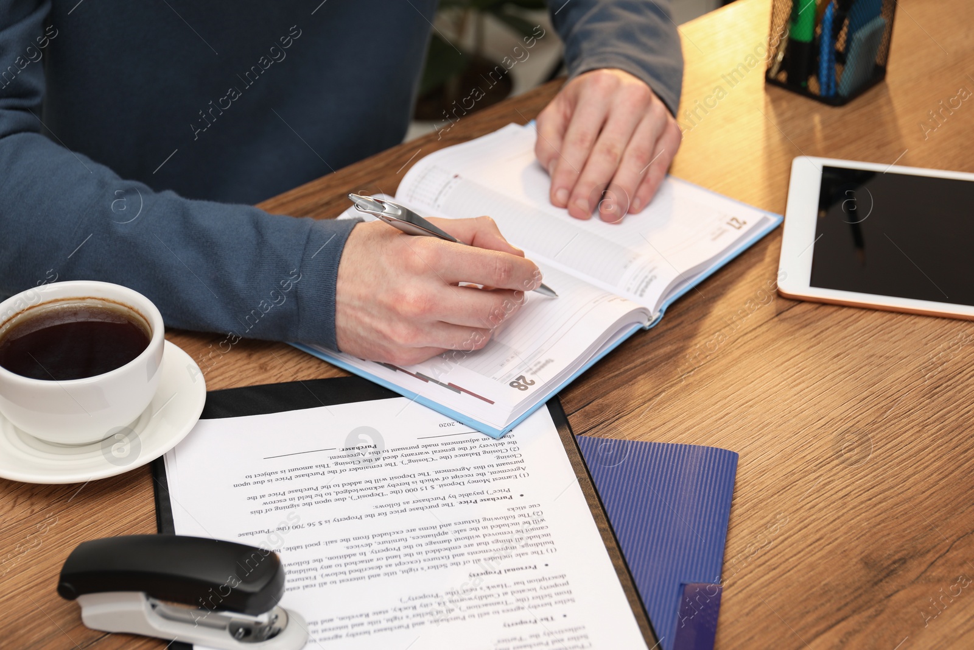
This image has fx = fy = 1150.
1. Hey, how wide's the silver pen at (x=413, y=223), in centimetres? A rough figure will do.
1cm
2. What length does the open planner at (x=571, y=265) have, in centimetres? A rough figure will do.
28cm
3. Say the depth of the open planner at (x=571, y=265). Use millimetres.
705mm
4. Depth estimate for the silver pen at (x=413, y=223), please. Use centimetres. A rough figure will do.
62cm
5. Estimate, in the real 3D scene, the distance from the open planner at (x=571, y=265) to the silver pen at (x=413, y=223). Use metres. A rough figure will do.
0.13m
